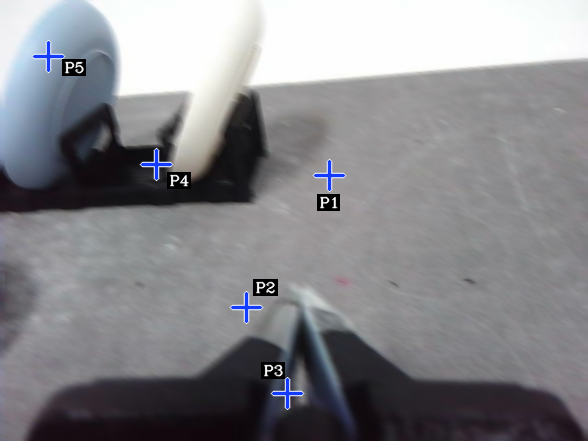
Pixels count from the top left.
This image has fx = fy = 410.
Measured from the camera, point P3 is 10.1 cm away.
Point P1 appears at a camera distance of 44.6 cm.
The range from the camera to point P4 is 50.0 cm.
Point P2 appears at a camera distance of 29.6 cm.
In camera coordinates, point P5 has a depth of 34.7 cm.
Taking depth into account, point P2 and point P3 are 19.9 cm apart.
